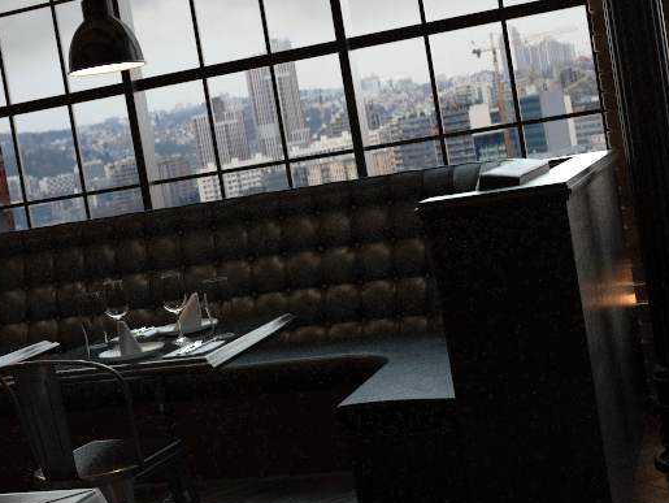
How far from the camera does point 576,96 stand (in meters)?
5.53

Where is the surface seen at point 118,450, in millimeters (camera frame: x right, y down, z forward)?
(-741, 681, 3964)

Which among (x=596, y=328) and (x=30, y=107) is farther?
(x=30, y=107)

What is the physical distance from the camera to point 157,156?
6.24 metres

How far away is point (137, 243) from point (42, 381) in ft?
7.04

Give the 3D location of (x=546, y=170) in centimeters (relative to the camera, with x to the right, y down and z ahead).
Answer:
(77, -29, 421)

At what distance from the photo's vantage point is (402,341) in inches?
193

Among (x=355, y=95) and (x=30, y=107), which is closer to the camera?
(x=355, y=95)

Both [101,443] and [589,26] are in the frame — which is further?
[589,26]

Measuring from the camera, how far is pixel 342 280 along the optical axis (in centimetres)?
533

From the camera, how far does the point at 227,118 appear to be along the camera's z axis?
6.09m

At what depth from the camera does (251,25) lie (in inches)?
235

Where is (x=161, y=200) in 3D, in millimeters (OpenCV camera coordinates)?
(-947, -278, 6275)

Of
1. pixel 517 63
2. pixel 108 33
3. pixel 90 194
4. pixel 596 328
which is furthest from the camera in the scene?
pixel 90 194

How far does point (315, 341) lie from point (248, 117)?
138 centimetres

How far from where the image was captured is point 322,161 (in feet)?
19.6

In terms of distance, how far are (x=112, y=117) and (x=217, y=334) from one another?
2.53 meters

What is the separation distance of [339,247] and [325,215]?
0.56ft

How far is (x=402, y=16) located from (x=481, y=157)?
0.81 meters

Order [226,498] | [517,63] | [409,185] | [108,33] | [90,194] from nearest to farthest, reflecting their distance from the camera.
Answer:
[108,33], [226,498], [409,185], [517,63], [90,194]

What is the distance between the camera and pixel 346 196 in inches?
211

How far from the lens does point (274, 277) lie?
17.9ft

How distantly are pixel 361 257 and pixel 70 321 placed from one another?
1570 mm
